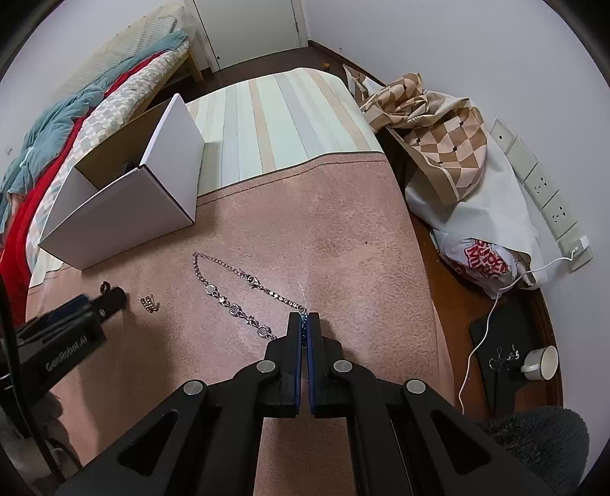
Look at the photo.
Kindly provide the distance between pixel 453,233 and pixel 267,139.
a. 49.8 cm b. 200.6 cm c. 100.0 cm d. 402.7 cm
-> a
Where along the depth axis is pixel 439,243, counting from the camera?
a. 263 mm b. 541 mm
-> b
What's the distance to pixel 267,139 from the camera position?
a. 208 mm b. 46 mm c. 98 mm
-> a
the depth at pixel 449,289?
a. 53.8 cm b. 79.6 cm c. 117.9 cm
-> a
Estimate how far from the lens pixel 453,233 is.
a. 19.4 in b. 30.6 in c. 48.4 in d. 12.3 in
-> a
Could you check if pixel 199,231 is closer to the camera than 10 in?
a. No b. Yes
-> b
